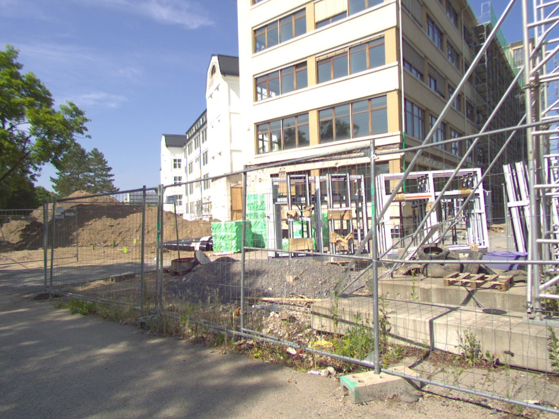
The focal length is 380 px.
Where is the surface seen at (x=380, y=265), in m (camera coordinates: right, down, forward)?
(2.83, 1.53, 10.78)

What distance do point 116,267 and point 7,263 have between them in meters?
5.31

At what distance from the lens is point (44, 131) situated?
67.8 feet

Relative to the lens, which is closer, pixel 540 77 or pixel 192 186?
pixel 540 77

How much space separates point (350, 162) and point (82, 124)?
17315 millimetres

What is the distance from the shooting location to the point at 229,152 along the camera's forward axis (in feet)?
140

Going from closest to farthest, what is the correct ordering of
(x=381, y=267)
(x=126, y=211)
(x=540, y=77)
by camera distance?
(x=540, y=77) → (x=381, y=267) → (x=126, y=211)

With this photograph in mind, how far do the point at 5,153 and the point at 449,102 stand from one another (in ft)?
86.7

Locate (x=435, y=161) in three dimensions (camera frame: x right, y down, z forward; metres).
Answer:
(12.00, -3.57, 29.58)

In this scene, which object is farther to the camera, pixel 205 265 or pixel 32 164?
pixel 32 164

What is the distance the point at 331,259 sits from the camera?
10.1 m

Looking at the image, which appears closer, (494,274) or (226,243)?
(494,274)

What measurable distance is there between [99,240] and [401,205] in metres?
16.9

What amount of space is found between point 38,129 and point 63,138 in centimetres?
158

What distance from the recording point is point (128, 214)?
23.2m

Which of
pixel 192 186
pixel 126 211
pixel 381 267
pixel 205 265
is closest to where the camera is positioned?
pixel 205 265

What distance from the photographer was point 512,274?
612 cm

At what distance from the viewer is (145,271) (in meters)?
11.3

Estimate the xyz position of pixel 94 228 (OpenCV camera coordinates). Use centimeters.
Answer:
(-1075, 107, 2164)

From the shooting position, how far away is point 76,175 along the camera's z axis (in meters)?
77.4

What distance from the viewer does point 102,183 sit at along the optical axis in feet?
255

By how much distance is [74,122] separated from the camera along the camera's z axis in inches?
926

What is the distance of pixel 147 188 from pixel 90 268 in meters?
8.88
